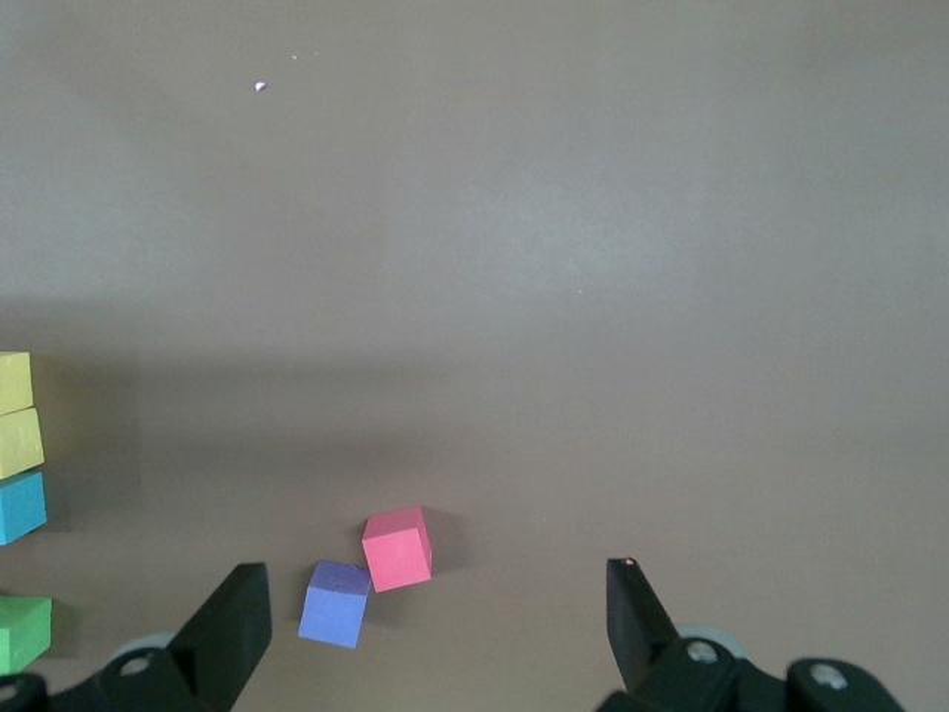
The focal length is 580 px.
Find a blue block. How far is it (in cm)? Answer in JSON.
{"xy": [337, 592], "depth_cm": 59.7}
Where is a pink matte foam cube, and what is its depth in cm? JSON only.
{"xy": [396, 548], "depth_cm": 58.9}
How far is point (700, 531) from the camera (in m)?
0.652
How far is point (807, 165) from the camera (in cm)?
60.4
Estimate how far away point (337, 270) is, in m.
0.610
